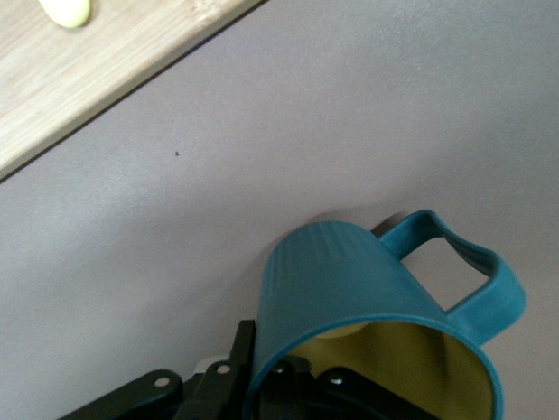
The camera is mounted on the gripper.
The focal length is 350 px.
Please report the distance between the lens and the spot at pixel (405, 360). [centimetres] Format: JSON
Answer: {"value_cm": 15.9}
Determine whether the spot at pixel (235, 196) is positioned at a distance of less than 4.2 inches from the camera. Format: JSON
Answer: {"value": false}
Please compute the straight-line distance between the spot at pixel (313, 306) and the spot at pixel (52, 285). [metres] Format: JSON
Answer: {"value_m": 0.195}
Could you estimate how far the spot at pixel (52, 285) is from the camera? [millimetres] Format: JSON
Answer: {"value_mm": 225}
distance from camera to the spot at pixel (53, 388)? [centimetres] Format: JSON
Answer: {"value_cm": 25.1}
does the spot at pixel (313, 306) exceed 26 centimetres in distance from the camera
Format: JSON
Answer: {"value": false}
